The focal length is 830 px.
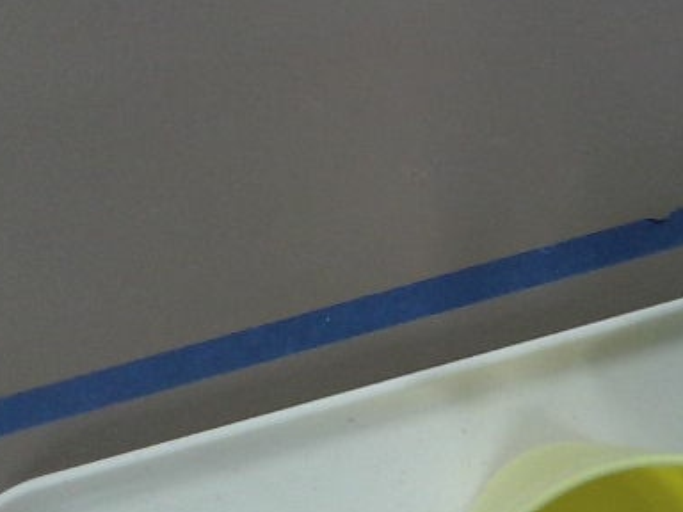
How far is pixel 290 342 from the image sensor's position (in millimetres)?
225

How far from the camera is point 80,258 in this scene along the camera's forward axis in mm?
232

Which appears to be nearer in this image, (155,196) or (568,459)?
(568,459)

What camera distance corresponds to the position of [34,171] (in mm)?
235

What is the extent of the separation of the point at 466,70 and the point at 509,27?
0.017 m

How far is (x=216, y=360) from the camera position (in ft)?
0.742

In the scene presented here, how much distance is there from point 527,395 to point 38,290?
0.134 meters

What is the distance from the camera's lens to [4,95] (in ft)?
0.778

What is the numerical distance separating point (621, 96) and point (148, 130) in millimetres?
132

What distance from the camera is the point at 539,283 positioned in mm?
221

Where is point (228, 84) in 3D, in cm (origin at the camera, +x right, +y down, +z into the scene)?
(-3.2, -4.8, 23.3)

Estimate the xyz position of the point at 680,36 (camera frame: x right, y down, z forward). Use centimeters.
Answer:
(9.5, -6.2, 22.5)

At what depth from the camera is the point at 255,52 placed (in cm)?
23.3

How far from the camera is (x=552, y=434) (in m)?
0.215

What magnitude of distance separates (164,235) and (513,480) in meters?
0.113

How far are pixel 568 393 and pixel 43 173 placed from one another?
0.507 ft

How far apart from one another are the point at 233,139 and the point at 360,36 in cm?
4.6

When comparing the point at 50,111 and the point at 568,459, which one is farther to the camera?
the point at 50,111

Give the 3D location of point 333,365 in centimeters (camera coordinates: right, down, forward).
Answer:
(-0.2, 2.9, 22.4)

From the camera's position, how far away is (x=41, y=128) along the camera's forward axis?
23.6cm
